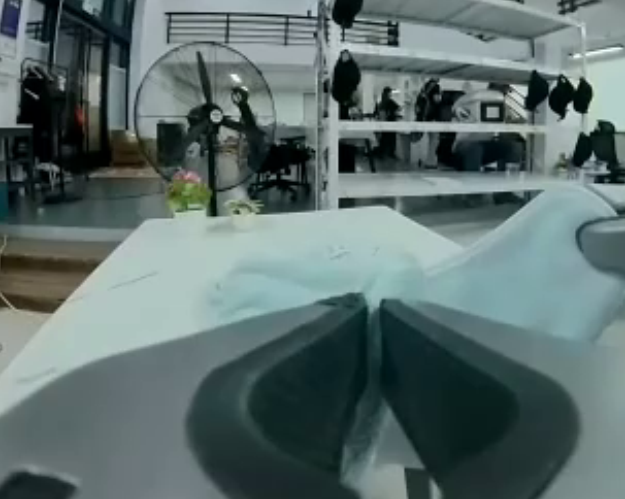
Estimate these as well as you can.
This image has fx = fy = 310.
Measured from the camera, the point at x=349, y=126 is 1.50 m away.
The segment joining the point at x=265, y=50 and the point at x=215, y=196 has a length of 6.11 m.
Weighing the point at x=151, y=304 against the point at x=397, y=244 for camera distance, the nearer is the point at x=151, y=304.
